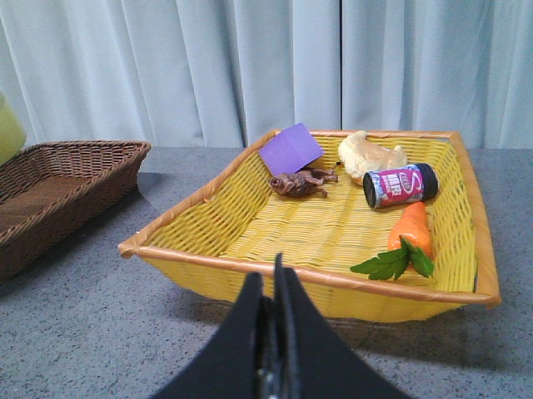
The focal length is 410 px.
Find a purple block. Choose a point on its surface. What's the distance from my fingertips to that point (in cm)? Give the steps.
Where the fingertips would meet: pixel (274, 302), depth ~ 11.7 cm
Purple block: pixel (293, 149), depth ~ 58.1 cm
Forward = object depth - fingertip depth = 58.1 - 11.7 = 46.4 cm
Right of the fingertips ~ 3.9 cm
Down from the fingertips ~ -9.0 cm
Straight-line distance = sqrt(forward**2 + right**2 + down**2) = sqrt(46.4**2 + 3.9**2 + (-9.0)**2) = 47.4 cm
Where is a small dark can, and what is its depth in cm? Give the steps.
Pixel: (411, 183)
Opposite edges: (398, 168), (403, 202)
Span in pixels = sqrt((403 - 398)**2 + (202 - 168)**2) = 34 px
Real span ~ 4.2 cm
Depth = focal length * real span / span in pixels = 410 * 4.2 / 34 = 50.6 cm
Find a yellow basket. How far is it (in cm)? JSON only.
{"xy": [225, 233], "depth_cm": 47.3}
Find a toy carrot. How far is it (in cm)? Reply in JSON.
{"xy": [411, 228], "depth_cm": 39.2}
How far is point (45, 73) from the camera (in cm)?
87.8
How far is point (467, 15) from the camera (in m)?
0.631
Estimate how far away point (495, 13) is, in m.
0.628
